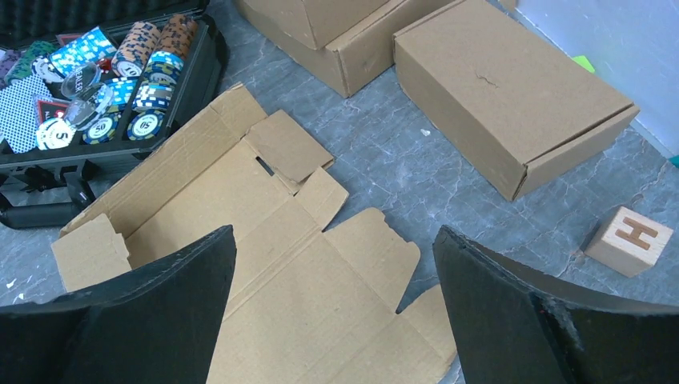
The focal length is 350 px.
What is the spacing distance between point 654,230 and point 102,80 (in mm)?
519

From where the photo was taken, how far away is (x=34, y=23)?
1.470 ft

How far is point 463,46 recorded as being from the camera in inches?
11.76

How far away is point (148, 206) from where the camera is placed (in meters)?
0.337

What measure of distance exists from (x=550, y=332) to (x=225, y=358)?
0.262 m

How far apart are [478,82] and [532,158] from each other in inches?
3.10

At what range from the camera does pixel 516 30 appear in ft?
0.963

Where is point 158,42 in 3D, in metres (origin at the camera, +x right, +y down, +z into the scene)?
(-0.199, -0.169, 0.383)

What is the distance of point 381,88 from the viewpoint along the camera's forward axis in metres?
0.366

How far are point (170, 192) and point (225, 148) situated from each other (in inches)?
2.72

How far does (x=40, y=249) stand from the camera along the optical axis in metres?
0.371

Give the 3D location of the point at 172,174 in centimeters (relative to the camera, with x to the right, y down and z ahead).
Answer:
(-16.1, -1.8, 33.5)

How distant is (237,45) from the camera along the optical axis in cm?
46.1

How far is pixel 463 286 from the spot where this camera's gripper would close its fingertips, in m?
0.057

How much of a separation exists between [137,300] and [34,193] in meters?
0.468

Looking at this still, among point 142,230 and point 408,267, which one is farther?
point 142,230

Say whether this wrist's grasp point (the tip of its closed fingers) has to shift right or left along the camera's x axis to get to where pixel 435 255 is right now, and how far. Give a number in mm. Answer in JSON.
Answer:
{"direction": "right", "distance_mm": 43}

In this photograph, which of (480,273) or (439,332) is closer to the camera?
(480,273)

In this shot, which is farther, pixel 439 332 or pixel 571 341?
pixel 439 332

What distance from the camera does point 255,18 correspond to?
0.430 metres

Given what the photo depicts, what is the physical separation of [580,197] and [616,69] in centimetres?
14.8

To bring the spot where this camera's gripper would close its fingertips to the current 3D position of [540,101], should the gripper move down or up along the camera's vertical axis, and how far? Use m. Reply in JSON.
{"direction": "up", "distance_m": 0.085}

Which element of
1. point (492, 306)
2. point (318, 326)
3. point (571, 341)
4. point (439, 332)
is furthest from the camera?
point (318, 326)

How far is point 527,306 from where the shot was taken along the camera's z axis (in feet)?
0.250

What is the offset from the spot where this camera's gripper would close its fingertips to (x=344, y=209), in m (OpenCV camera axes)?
(0.008, -0.002, 0.159)

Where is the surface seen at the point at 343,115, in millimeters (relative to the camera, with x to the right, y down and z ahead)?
(6, -81, 361)

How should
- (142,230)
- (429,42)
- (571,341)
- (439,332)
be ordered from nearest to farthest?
1. (571,341)
2. (439,332)
3. (429,42)
4. (142,230)
